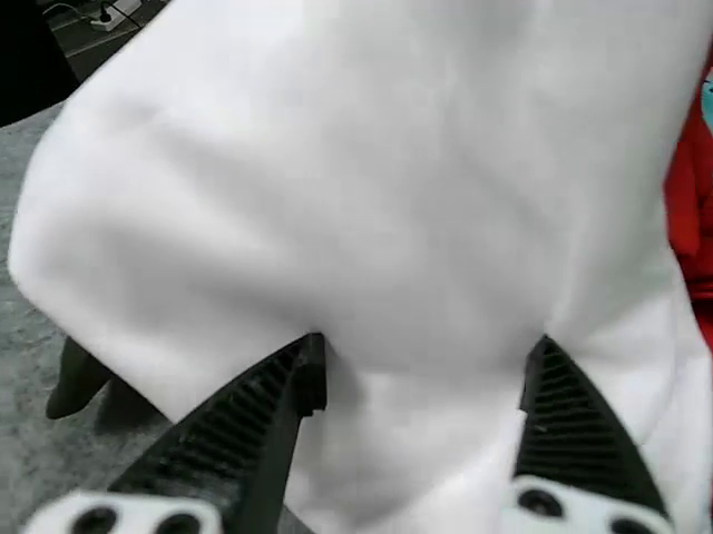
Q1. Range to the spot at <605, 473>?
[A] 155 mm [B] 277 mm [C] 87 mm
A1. [C] 87 mm

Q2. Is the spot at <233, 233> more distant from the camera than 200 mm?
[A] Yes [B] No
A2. [B] No

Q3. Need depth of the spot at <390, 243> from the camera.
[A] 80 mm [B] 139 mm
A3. [B] 139 mm

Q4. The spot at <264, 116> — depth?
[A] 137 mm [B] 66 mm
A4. [A] 137 mm

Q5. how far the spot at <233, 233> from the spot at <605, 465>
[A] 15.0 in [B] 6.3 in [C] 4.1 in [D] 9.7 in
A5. [C] 4.1 in

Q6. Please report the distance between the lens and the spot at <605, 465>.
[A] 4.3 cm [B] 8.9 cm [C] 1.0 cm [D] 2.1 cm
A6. [B] 8.9 cm

